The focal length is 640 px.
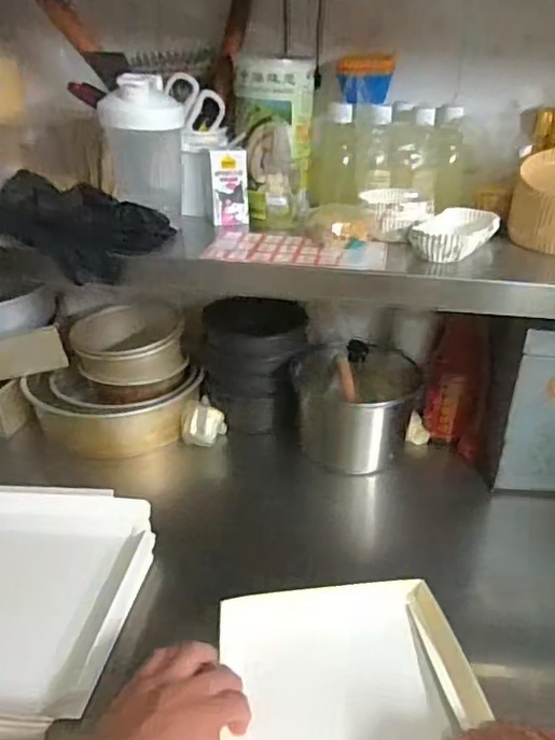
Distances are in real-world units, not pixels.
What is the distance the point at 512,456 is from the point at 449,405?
14.0cm

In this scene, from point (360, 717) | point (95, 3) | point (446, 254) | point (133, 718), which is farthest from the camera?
point (95, 3)

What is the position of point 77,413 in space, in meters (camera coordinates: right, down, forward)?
(-0.293, 0.072, 0.984)

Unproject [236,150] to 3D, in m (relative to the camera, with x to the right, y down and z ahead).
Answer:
(-0.044, -0.261, 0.827)

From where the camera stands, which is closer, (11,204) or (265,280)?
(11,204)

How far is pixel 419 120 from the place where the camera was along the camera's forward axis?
832 millimetres

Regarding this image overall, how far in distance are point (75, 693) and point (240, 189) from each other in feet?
1.98

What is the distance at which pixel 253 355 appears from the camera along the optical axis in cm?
102.0

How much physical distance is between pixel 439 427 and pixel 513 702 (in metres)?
0.47

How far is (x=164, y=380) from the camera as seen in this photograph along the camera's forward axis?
39.26 inches

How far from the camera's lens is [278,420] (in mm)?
1032

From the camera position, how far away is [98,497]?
0.79 metres

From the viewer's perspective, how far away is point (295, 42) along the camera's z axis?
0.88 m

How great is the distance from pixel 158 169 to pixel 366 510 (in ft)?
1.78

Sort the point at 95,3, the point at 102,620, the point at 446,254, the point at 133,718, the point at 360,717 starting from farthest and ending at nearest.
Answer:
the point at 95,3, the point at 446,254, the point at 102,620, the point at 360,717, the point at 133,718

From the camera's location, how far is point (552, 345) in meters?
0.75

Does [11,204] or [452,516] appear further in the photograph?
[452,516]

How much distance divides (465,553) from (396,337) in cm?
36.7

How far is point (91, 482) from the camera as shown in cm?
101.5

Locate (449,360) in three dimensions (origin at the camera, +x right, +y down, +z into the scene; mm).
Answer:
(258, -10, 925)

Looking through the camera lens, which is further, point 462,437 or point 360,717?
point 462,437

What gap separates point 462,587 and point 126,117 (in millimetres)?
811

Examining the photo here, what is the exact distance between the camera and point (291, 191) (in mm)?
853
